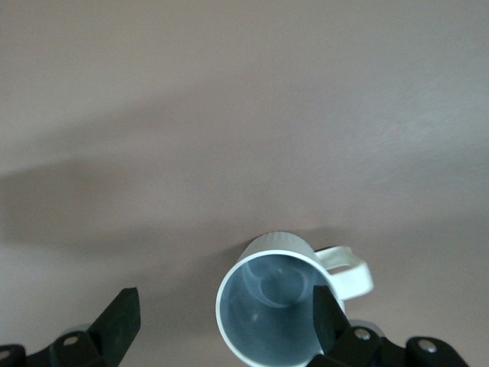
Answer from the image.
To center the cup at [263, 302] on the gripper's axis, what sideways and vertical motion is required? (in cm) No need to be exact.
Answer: right: 3 centimeters and down: 6 centimeters
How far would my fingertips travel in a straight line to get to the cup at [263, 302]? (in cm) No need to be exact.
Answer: 12 centimeters
